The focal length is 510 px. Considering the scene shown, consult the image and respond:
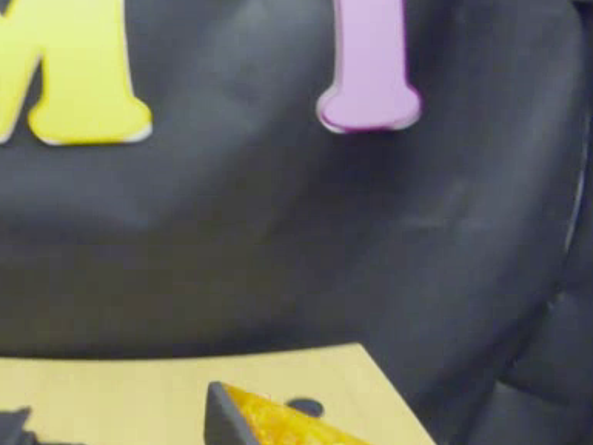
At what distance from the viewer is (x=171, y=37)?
55.0cm

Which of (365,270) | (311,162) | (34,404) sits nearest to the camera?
(34,404)

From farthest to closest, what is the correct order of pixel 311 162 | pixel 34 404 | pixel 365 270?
pixel 365 270, pixel 311 162, pixel 34 404

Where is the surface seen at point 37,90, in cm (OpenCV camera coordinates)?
(-30.0, -18.4, 51.5)

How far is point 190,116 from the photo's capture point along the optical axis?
1.906 feet

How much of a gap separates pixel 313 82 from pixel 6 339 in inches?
23.10

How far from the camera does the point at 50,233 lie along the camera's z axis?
1.860 feet

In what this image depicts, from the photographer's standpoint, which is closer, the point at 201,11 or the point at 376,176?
the point at 201,11

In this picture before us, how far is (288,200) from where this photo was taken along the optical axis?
66.3 cm

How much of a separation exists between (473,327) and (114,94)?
0.74 m

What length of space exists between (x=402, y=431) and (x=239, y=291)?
318 millimetres

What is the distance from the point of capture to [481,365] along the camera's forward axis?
92.1 centimetres

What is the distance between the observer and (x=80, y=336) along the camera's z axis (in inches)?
25.09

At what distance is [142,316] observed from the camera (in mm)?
654

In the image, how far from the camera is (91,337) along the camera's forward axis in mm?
644

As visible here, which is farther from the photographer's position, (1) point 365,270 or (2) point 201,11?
(1) point 365,270

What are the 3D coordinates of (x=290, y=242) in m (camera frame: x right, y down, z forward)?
(-0.008, 0.031, 0.689)

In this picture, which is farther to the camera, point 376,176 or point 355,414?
point 376,176

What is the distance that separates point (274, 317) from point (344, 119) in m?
0.33

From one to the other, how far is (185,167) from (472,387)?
783mm

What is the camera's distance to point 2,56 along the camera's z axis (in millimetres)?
488

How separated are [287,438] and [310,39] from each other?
58.1cm

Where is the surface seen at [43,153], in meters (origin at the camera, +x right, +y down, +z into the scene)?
(-0.302, -0.097, 0.539)
